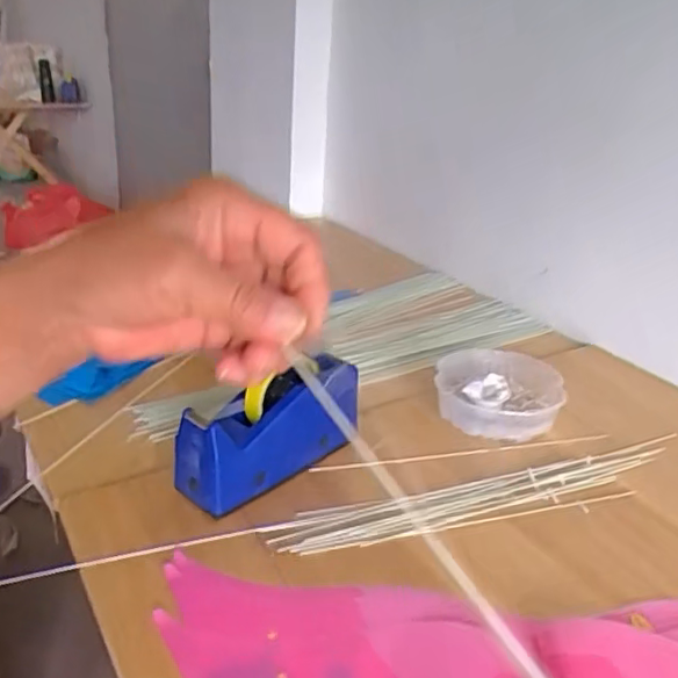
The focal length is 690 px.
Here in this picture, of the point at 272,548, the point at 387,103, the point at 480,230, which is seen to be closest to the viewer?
the point at 272,548

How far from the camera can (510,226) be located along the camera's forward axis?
1.163m

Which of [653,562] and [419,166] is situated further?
[419,166]

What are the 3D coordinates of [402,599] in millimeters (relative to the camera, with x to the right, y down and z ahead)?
(53, 218, 578)

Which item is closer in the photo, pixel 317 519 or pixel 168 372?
pixel 317 519

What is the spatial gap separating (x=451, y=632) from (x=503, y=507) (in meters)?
0.169

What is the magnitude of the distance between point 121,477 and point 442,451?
1.168ft

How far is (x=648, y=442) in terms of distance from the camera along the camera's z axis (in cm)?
80.2

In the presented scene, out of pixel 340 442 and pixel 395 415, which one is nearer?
pixel 340 442

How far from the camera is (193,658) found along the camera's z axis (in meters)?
0.516

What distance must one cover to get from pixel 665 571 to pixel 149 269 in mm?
570

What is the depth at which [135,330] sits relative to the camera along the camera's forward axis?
0.908ft

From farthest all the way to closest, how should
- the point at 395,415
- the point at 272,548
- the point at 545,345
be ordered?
1. the point at 545,345
2. the point at 395,415
3. the point at 272,548

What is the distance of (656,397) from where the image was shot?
90.2cm

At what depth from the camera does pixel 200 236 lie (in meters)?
0.269

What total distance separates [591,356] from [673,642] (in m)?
0.542

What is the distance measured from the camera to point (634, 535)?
66.1 cm

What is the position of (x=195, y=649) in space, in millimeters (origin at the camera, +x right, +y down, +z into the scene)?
(-109, 237, 525)

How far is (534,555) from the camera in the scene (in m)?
0.624

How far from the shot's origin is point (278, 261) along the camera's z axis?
11.40 inches

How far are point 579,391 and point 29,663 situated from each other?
960 mm

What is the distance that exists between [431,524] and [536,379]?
0.291 metres

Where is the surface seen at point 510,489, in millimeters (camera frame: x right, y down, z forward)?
(176, 154, 707)
